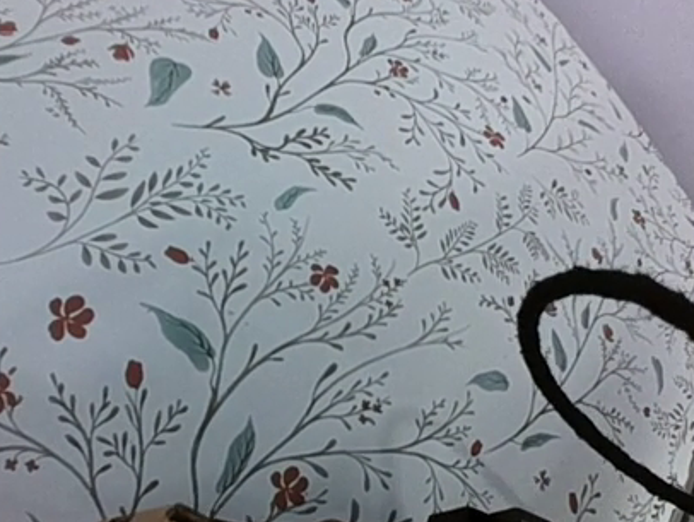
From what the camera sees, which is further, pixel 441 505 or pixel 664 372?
pixel 664 372

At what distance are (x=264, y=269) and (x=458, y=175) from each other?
144 millimetres

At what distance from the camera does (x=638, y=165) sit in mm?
481

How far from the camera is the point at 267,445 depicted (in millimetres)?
196

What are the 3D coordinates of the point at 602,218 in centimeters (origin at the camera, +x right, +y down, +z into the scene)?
(18.5, -3.3, 39.5)

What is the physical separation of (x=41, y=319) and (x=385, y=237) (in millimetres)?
156

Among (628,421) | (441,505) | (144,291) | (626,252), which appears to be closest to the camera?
(144,291)

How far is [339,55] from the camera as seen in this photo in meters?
0.318

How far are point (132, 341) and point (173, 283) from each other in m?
0.028

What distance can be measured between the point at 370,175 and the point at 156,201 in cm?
11.0

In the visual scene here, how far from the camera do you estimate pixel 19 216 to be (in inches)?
7.29

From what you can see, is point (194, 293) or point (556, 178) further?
point (556, 178)

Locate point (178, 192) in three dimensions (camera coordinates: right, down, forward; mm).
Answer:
(-67, -28, 225)

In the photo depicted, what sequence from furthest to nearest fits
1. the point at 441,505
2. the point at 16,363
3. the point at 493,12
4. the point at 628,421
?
the point at 493,12
the point at 628,421
the point at 441,505
the point at 16,363

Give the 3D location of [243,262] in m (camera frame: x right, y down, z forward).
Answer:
(-0.040, 0.001, 0.225)

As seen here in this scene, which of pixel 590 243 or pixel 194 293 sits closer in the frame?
pixel 194 293

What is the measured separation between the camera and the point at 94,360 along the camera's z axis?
17.8 centimetres

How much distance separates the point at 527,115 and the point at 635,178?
137 millimetres

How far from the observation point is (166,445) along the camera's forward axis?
7.01 inches

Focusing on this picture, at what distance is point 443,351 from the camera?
10.16 inches

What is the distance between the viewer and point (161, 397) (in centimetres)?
18.5

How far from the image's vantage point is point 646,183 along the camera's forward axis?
0.473 m

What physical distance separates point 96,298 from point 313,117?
0.474ft
